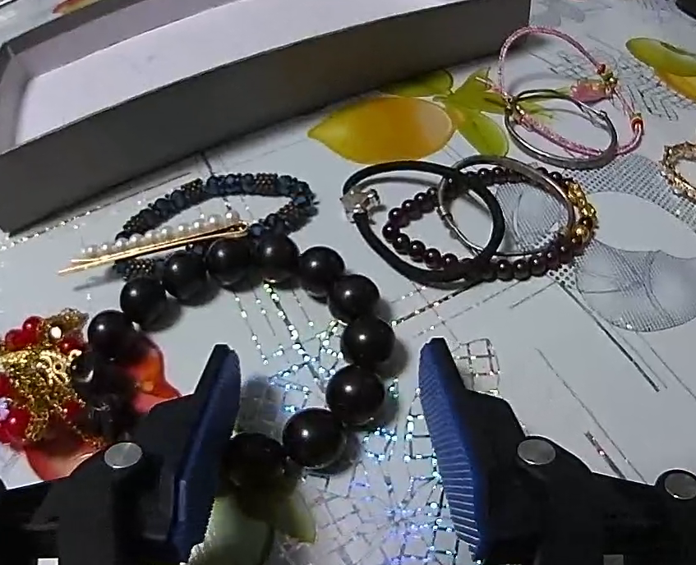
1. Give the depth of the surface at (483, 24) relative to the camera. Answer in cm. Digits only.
23.2
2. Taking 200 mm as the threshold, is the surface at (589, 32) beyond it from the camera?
yes
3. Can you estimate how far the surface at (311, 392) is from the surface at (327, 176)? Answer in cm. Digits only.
9.1
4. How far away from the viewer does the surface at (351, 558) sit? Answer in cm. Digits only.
10.4
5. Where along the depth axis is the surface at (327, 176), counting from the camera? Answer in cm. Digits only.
19.2
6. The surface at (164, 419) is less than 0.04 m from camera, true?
no
